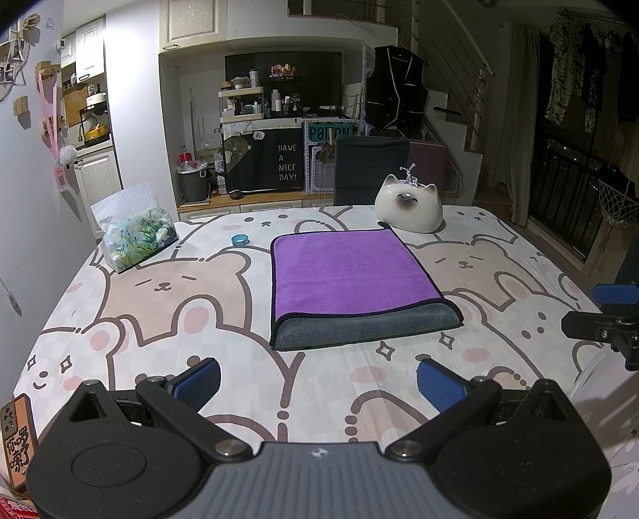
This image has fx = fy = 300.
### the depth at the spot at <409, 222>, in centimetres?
68.9 centimetres.

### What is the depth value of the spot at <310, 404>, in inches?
13.5 inches.

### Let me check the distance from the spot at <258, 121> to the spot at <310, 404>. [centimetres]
213.4 centimetres.

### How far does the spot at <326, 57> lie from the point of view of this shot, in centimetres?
191.1 centimetres.

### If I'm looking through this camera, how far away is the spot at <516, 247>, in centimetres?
67.3 centimetres.

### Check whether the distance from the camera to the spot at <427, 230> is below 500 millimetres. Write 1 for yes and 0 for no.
0

